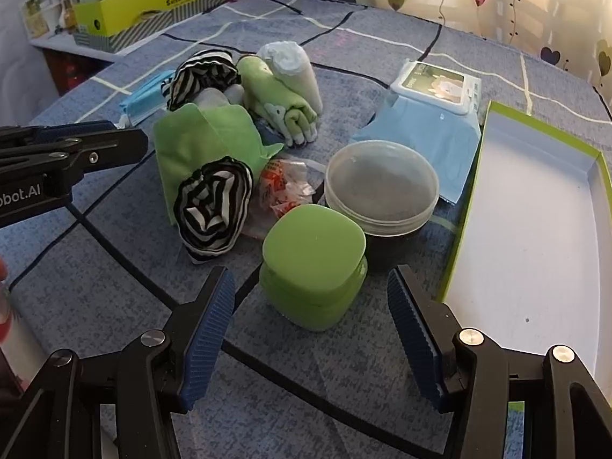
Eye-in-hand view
**If the green jar were in the middle of the frame, which direction, right or left, would the camera turn to put the striped black-and-white roll there instead?**
left

**If they were matching objects, which would take up more pixels in this wrist-camera shot, the snack wrapper or the green jar?**
the green jar

**Which side of the green jar, right or left from the camera's view, is farther from the striped black-and-white roll for a hand to reach in?**
right

**To find the green cloth at 203,139 in a copy of this photo flipped top-to-bottom, should you look on the right or left?**
left

